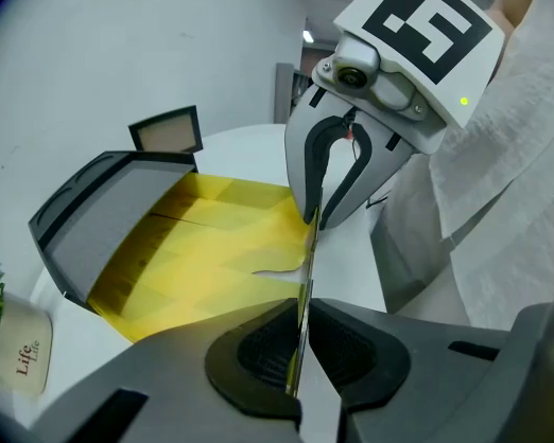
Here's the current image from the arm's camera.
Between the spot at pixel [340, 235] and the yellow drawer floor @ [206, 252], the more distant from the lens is the spot at pixel [340, 235].
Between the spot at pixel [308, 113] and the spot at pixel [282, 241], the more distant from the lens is the spot at pixel [282, 241].
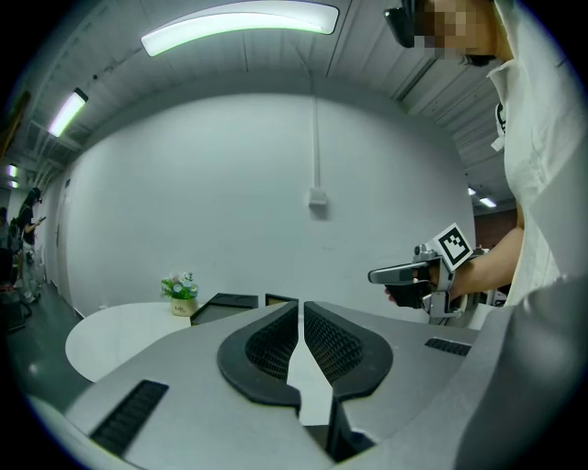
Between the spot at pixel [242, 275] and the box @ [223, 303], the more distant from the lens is the spot at pixel [242, 275].
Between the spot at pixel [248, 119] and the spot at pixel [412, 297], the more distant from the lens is the spot at pixel [248, 119].
